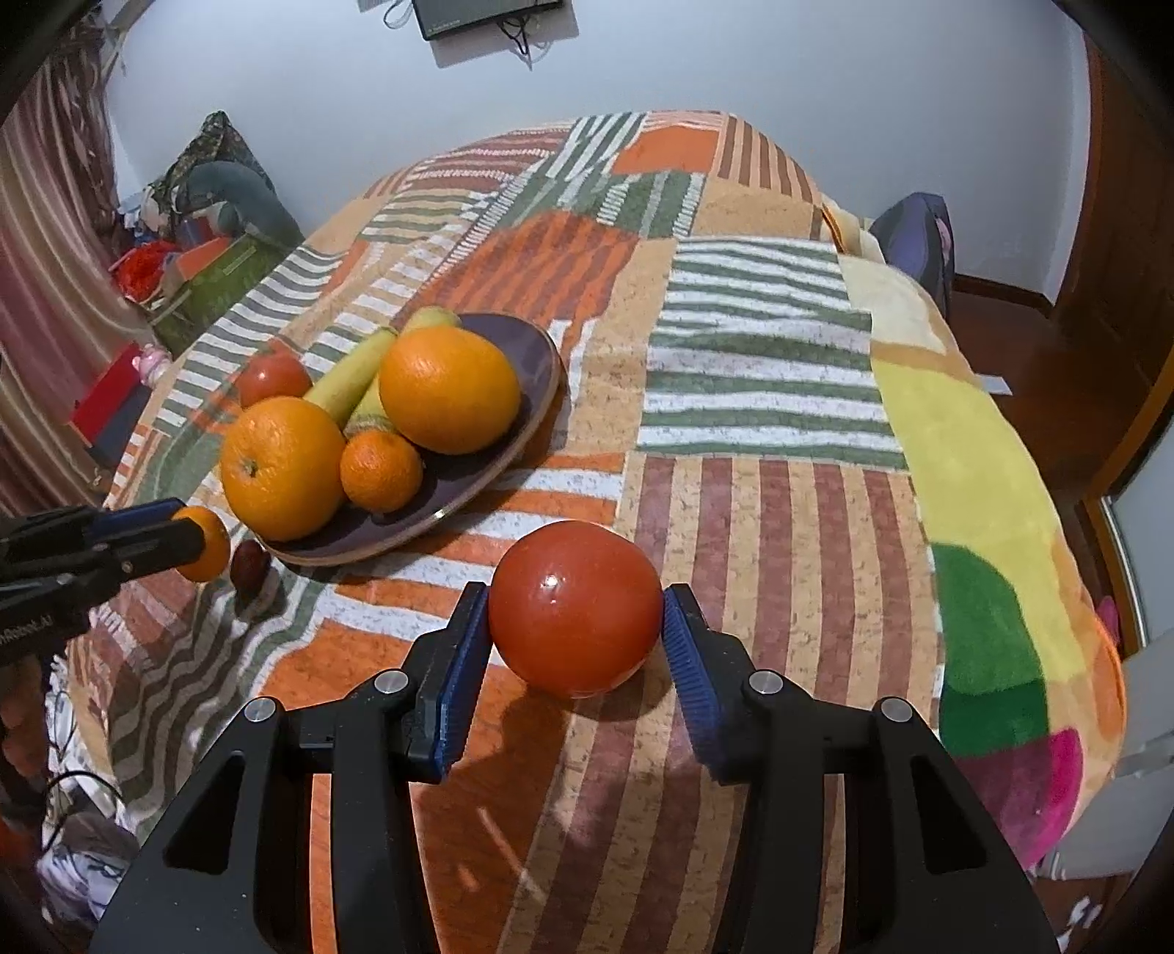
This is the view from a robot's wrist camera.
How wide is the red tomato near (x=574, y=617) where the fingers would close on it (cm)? I'd say 4.4 cm.
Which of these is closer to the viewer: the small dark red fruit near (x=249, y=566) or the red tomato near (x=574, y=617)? The red tomato is closer to the camera.
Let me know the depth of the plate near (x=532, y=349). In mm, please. Maybe 233 mm.
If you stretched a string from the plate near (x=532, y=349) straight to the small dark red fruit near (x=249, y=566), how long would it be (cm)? Somewhere around 18.7 cm.
